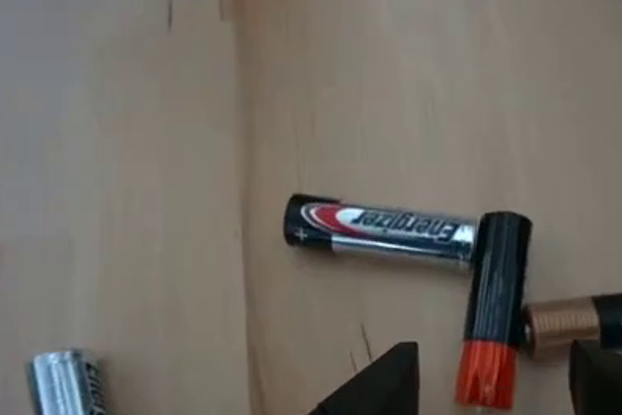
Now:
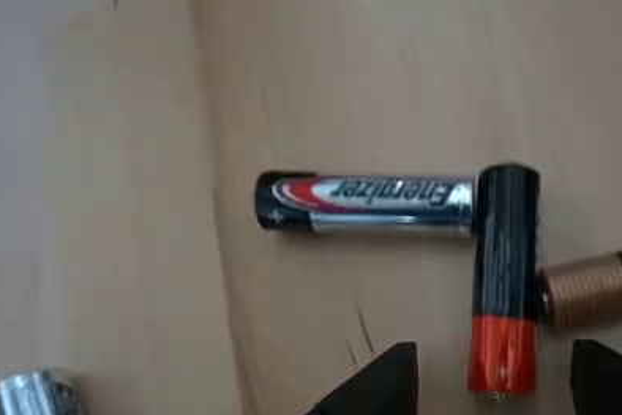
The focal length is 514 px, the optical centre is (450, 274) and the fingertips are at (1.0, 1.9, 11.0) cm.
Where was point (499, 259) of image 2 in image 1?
[492, 292]
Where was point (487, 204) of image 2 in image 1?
[485, 244]
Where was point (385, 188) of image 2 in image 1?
[400, 221]
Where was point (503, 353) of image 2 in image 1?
[488, 373]
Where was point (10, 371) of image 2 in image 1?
[41, 348]
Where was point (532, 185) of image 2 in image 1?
[526, 232]
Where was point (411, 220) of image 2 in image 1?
[419, 251]
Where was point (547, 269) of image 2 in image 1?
[531, 304]
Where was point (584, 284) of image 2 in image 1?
[562, 321]
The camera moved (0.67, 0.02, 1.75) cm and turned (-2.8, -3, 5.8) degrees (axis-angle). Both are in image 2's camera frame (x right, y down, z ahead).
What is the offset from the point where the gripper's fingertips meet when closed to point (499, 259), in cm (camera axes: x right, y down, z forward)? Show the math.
Match in image 1: (492, 292)
Lens distortion: small
Without the rotation = (492, 292) rotated by (2.8, 3, -5.8) degrees = (520, 261)
Disparity in x = 520 - 499 = 21 px
Pixels from centre = 520 - 450 = 70 px
Depth = (focal length * move right - pixels from centre * move ahead) / disparity = (514 * 0.67 - 70 * 1.75) / 21 = (344.38 - 122.5) / 21 = 221.88 / 21 = 10.6 cm
Right of the camera = (x - centre x) * depth / focal length = (499 - 450) * 10.6 / 514 = 1.0 cm
Down from the camera = (y - centre y) * depth / focal length = (259 - 274) * 10.6 / 514 = -0.3 cm
Offset = (right, down, depth) - fingertips = (1.0, -0.3, 10.6) - (1.0, 1.9, 11.0) = (0.0, -2.2, -0.4) cm
Between the fingers? no
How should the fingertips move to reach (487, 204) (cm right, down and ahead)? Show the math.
Match in image 1: (485, 244)
Lens distortion: small
Without the rotation = (485, 244) rotated by (2.8, 3, -5.8) degrees = (508, 214)
Disparity in x = 508 - 487 = 21 px
Pixels from centre = 508 - 450 = 58 px
Depth = (focal length * move right - pixels from centre * move ahead) / disparity = (514 * 0.67 - 58 * 1.75) / 21 = (344.38 - 101.5) / 21 = 242.88 / 21 = 11.6 cm
Right of the camera = (x - centre x) * depth / focal length = (487 - 450) * 11.6 / 514 = 0.8 cm
Down from the camera = (y - centre y) * depth / focal length = (204 - 274) * 11.6 / 514 = -1.6 cm
Offset = (right, down, depth) - fingertips = (0.8, -1.6, 11.6) - (1.0, 1.9, 11.0) = (-0.2, -3.5, 0.6) cm
Between the fingers? no
